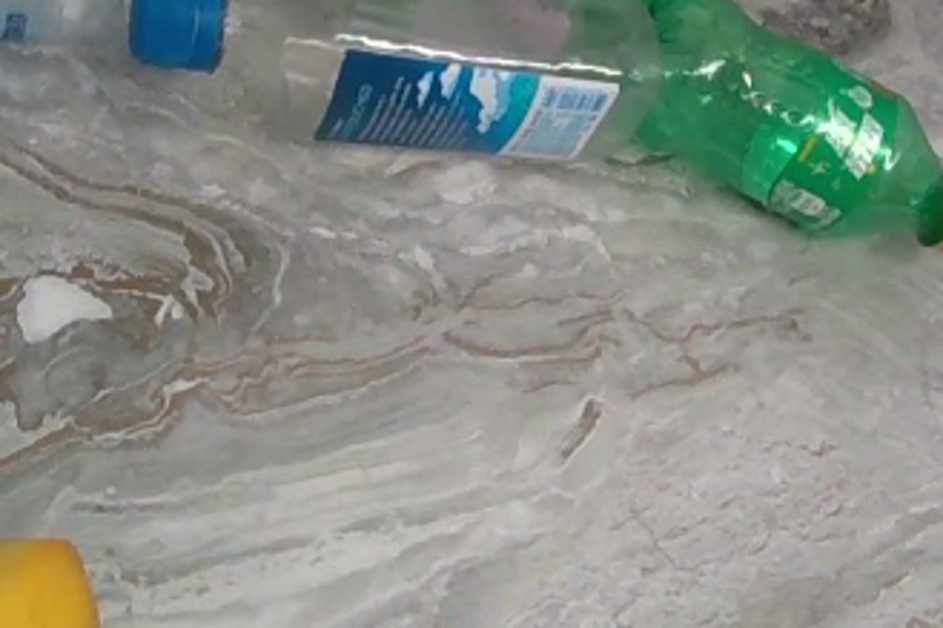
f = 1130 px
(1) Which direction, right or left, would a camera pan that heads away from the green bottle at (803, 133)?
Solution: left
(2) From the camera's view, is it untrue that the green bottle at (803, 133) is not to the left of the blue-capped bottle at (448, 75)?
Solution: no
